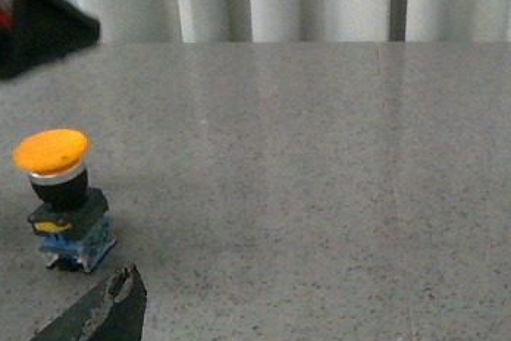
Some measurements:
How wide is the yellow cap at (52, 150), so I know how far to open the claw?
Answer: 3.8 cm
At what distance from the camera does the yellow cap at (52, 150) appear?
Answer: 31.0 cm
